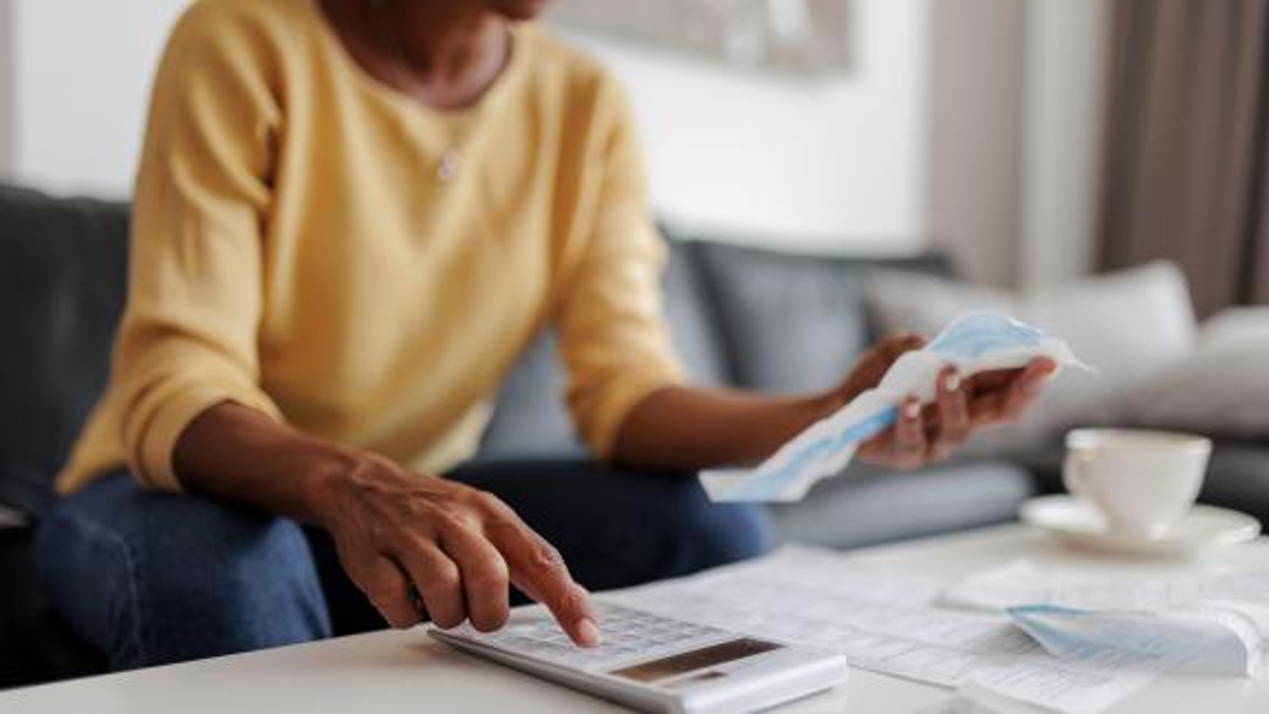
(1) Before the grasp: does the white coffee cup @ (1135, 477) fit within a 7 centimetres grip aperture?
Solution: Nope
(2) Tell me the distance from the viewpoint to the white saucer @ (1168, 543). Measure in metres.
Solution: Approximately 1.30 metres.
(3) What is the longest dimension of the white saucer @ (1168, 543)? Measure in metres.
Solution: I'd say 0.17 metres.
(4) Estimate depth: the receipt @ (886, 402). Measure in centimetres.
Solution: I'd say 116 centimetres.
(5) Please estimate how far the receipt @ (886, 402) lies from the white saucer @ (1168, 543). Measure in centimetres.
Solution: Best guess: 28 centimetres.
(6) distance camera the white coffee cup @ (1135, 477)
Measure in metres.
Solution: 1.31 metres from the camera.
